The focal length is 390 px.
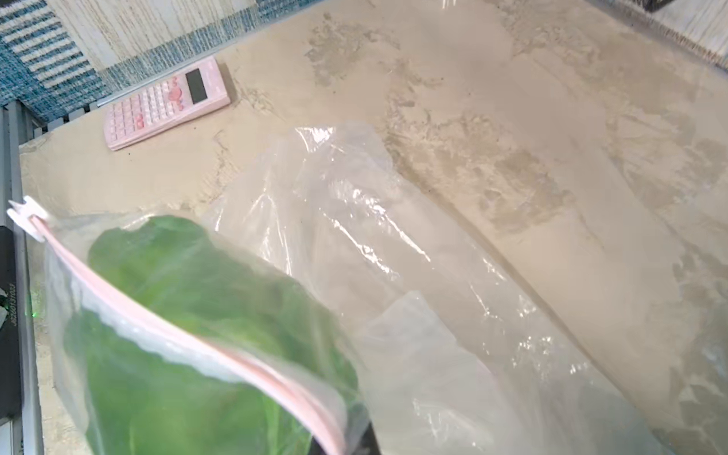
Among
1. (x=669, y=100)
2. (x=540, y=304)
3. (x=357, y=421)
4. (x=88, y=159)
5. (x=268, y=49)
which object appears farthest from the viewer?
(x=268, y=49)

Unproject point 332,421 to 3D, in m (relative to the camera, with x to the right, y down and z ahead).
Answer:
(-0.007, 0.039, 0.084)

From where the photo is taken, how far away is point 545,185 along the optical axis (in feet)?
1.230

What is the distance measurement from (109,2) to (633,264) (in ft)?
2.159

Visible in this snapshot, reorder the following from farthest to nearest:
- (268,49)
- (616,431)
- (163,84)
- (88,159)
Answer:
(268,49) > (163,84) > (88,159) > (616,431)

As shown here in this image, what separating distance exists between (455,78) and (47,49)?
53.6 centimetres

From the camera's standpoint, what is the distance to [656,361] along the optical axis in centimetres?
29.5

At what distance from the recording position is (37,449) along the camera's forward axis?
11.57 inches

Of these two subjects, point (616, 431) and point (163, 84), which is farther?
point (163, 84)

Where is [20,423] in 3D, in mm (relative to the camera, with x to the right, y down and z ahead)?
(-284, 151, 306)

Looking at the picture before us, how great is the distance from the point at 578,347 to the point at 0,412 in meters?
0.460

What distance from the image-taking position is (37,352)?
1.089ft

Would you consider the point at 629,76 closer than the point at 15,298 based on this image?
No

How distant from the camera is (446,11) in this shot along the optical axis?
520mm

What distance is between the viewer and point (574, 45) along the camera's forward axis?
18.33 inches

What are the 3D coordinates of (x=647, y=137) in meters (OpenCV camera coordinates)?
(0.276, -0.082, 0.393)

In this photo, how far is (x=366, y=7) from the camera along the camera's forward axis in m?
0.542

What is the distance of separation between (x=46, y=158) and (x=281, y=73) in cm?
30.6

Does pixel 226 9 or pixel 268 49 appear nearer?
pixel 268 49

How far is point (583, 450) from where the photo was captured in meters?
0.271

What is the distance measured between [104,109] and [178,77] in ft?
0.358

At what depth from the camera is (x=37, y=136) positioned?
1.643ft

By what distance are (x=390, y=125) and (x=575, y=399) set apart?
28.7 centimetres
